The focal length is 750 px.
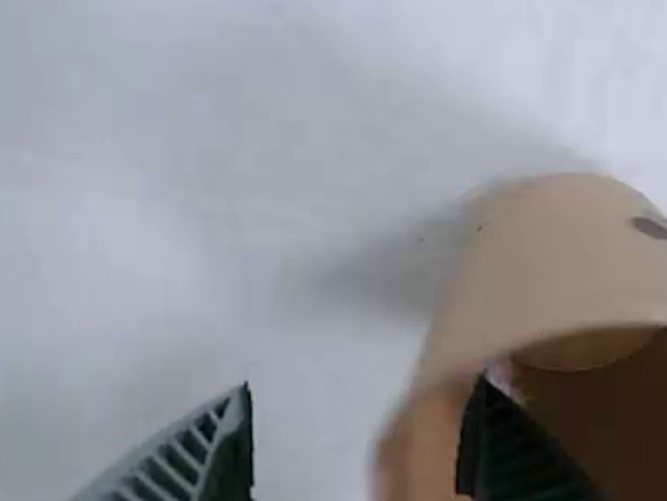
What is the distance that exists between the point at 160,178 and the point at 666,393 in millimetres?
133

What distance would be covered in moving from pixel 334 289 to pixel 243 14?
0.243 ft

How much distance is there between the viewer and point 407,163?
0.193 m

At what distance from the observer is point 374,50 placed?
189mm

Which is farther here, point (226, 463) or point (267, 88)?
point (267, 88)

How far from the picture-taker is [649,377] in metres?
0.180

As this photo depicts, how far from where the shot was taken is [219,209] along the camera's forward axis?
0.198 m

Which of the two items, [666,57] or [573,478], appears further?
[666,57]

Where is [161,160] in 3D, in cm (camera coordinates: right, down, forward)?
(-4.5, -2.4, 19.6)

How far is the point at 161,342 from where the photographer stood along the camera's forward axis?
0.677ft

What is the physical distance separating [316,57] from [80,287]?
89 mm

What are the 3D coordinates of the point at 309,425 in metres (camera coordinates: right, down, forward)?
(-0.007, 0.050, 0.210)

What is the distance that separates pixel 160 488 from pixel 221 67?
0.392ft

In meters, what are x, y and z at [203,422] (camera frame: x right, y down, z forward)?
(-0.021, 0.028, 0.120)

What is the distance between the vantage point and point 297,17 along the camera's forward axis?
18.8 centimetres

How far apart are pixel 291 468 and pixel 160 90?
0.364 ft

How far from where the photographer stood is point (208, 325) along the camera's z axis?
0.205 meters

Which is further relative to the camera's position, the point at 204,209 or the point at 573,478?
the point at 204,209

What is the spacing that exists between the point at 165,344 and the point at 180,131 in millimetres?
59

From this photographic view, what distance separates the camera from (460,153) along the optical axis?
0.632 ft

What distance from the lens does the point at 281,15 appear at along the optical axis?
18.8cm
